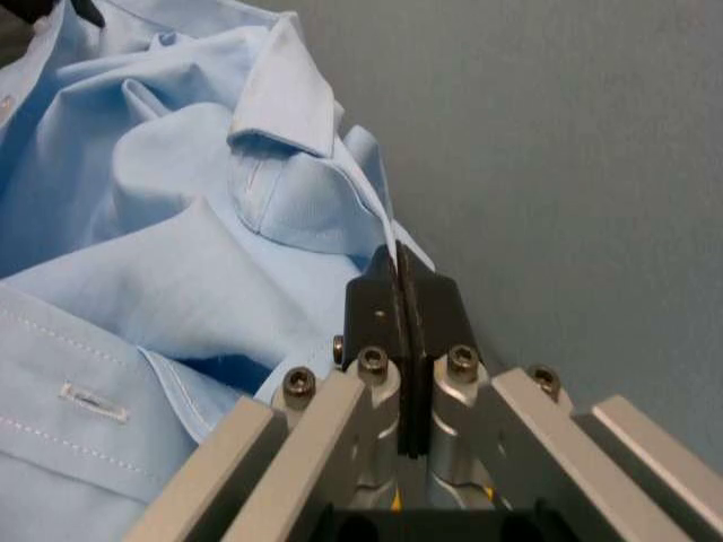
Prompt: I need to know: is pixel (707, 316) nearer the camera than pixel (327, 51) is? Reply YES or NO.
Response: YES

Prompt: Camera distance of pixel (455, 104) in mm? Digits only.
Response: 370

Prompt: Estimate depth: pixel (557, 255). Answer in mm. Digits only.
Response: 355

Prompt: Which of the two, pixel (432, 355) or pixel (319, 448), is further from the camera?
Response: pixel (432, 355)

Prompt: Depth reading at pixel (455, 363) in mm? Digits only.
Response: 90

